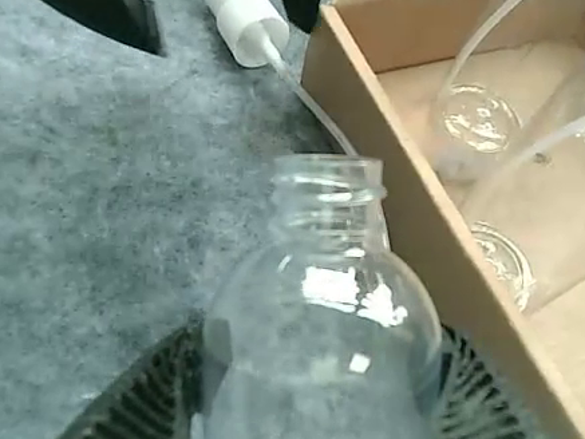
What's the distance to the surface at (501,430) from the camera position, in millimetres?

Estimated at 91 mm.

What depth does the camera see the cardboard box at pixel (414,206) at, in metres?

It's 0.178 m away.

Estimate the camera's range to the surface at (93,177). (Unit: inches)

The depth is 7.8 in.

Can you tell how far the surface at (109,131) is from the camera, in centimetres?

Somewhere near 20.6 cm.

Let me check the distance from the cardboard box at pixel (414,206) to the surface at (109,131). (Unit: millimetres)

It's about 105 mm.

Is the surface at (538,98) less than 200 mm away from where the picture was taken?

no

